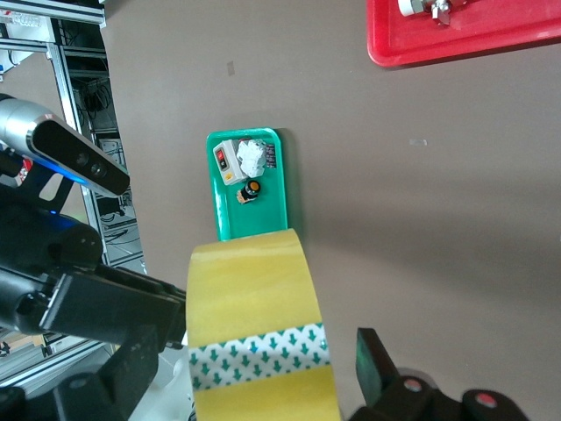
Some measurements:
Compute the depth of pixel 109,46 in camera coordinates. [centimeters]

120.8

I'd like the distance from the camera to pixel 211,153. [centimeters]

88.2

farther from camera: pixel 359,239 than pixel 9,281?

yep

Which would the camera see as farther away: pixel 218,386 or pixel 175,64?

pixel 175,64

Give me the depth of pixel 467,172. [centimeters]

50.5

